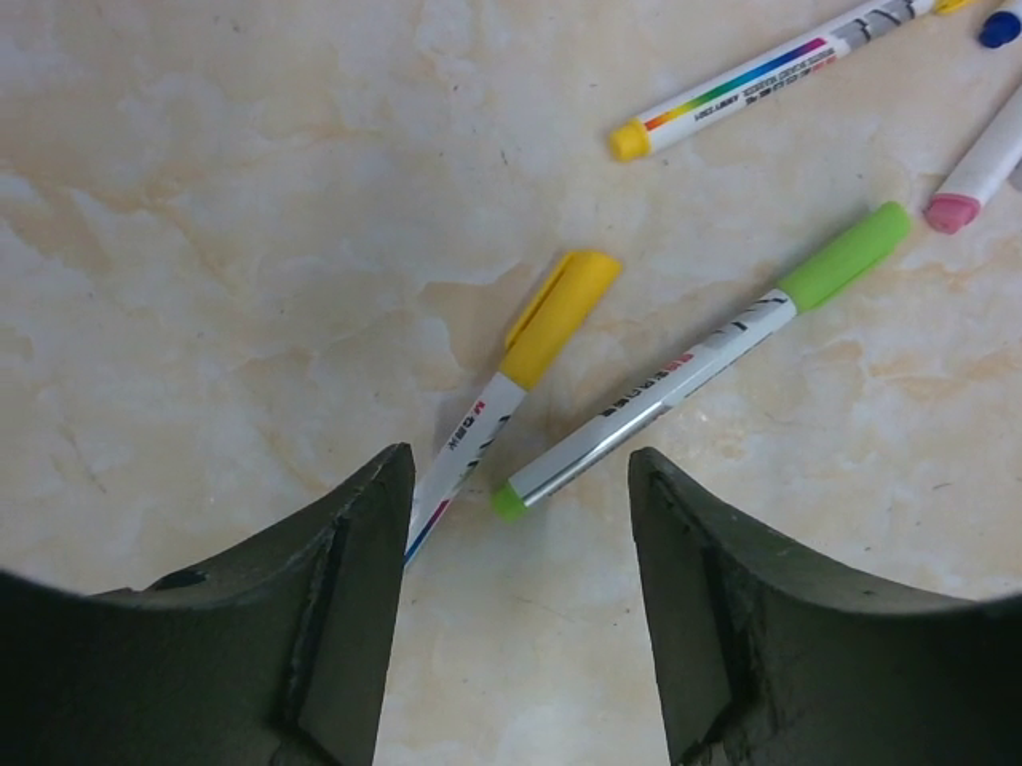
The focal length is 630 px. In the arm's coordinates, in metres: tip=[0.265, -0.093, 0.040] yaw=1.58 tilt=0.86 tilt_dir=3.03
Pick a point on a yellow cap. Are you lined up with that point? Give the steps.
Yellow cap: at (580, 280)
Going straight down, the gripper lands at: (511, 450)
Offset right in the image ~ 0.017 m
Offset up in the image ~ 0.047 m
Image right, in the arm's axes = (cos(yaw), sin(yaw)) = (cos(1.58), sin(1.58)) = (-0.009, 1.000)
Image up, in the arm's axes = (-sin(yaw), cos(yaw)) = (-1.000, -0.009)
Move = offset right * image right + offset up * image up = 0.017 * (-0.009, 1.000) + 0.047 * (-1.000, -0.009) = (-0.047, 0.017) m
Target = tip + move = (0.265, -0.093) + (-0.047, 0.017) = (0.218, -0.076) m
Distance to move = sqrt((-0.047)**2 + 0.017**2) = 0.050 m
Lined up (within 0.02 m)? 0.050 >= 0.02, so no
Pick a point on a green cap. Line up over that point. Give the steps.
Green cap: at (874, 238)
Going straight down, the gripper lands at: (511, 450)
Offset right in the image ~ 0.101 m
Offset up in the image ~ 0.059 m
Image right, in the arm's axes = (cos(yaw), sin(yaw)) = (cos(1.58), sin(1.58)) = (-0.009, 1.000)
Image up, in the arm's axes = (-sin(yaw), cos(yaw)) = (-1.000, -0.009)
Move = offset right * image right + offset up * image up = 0.101 * (-0.009, 1.000) + 0.059 * (-1.000, -0.009) = (-0.060, 0.100) m
Target = tip + move = (0.265, -0.093) + (-0.060, 0.100) = (0.205, 0.007) m
Distance to move = sqrt((-0.060)**2 + 0.100**2) = 0.117 m
Lined up to begin with (within 0.02 m)? 0.117 >= 0.02, so no
